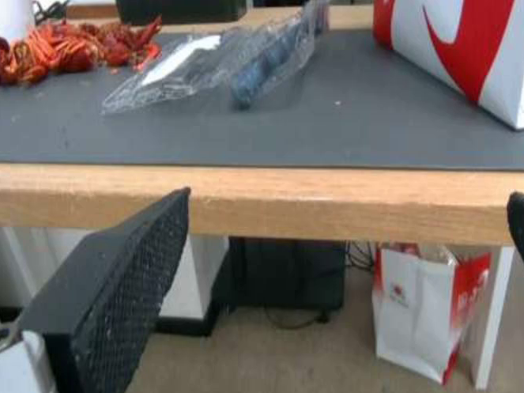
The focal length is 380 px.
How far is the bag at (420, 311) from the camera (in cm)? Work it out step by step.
Physical span ≈ 26.1 cm
Endpoints: (373, 305), (469, 319)
Span in the image = √((469 − 373)² + (319 − 305)²) = 97 px
Depth = focal length × physical span ÷ span in the image = 380 × 26.1 ÷ 97 = 102.2 cm
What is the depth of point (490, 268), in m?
0.955
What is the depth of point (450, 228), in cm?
23.0
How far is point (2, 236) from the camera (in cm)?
118.8
